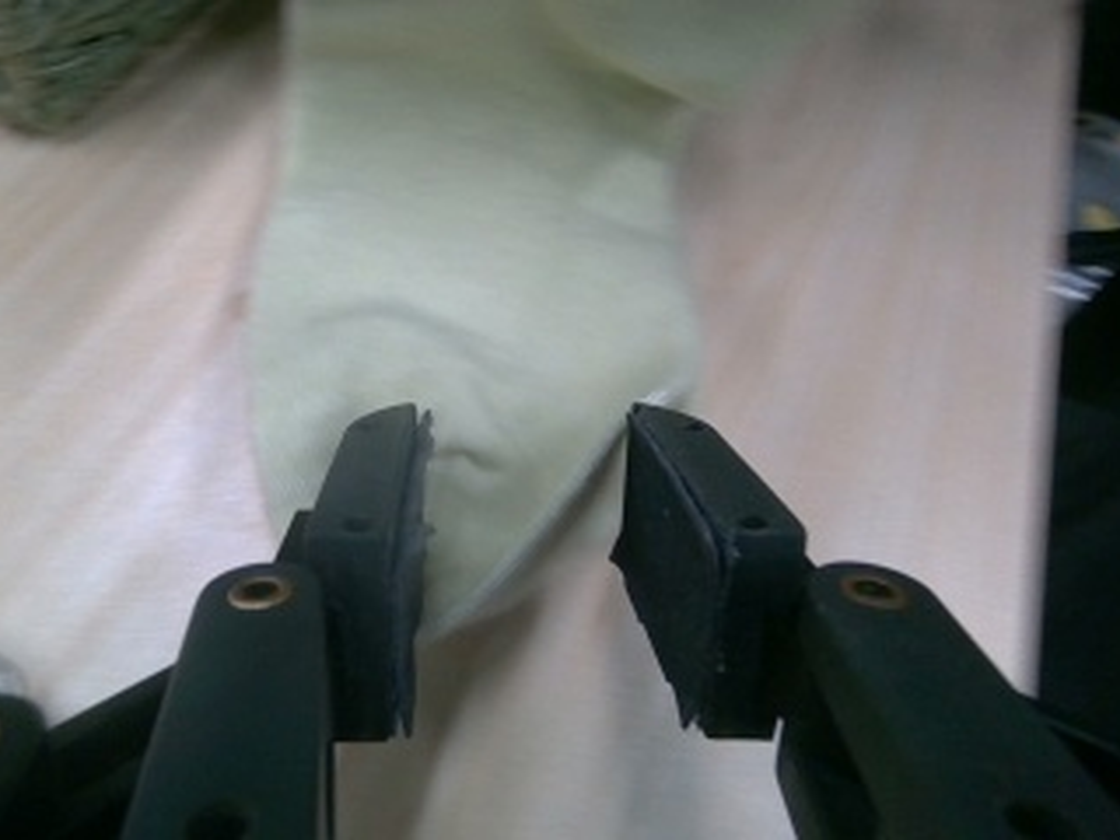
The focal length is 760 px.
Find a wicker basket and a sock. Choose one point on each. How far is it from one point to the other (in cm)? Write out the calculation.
Wicker basket: pixel (26, 57), depth ≈ 12.9 cm
Sock: pixel (474, 292), depth ≈ 12.7 cm
Gap in the image plane ≈ 8.7 cm
Depth gap = 12.9 - 12.7 = 0.2 cm
Distance = √(gap in the image plane² + depth gap²) = √(8.7² + 0.2²) = 8.7 cm
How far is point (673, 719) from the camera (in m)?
0.114
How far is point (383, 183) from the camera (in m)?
0.137
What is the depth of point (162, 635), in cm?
10.9
